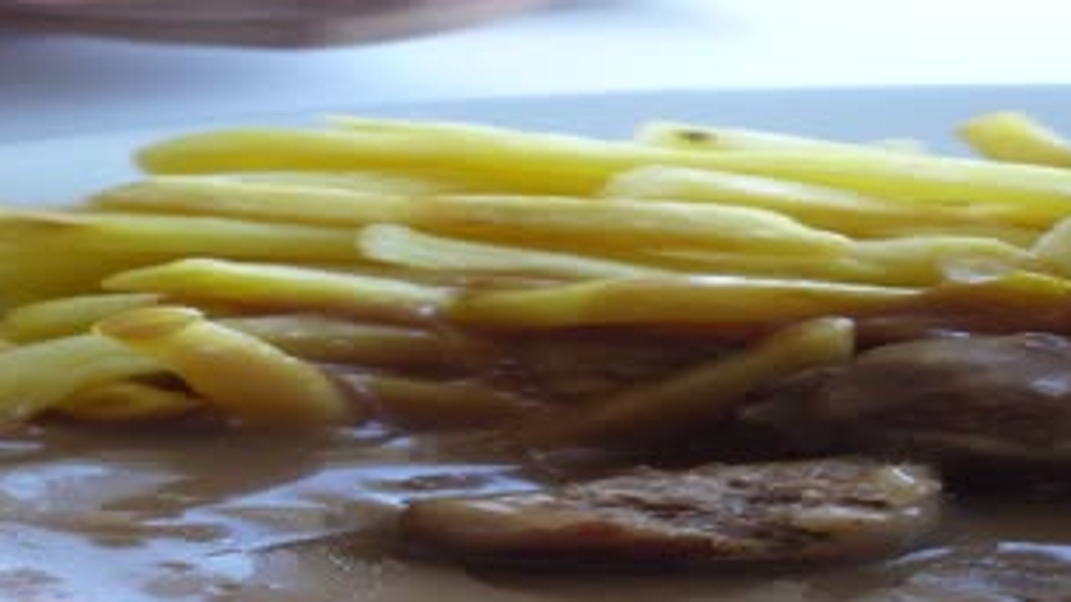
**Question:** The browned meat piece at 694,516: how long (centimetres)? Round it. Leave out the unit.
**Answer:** 5

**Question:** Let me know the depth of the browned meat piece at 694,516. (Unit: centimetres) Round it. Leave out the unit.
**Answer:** 38

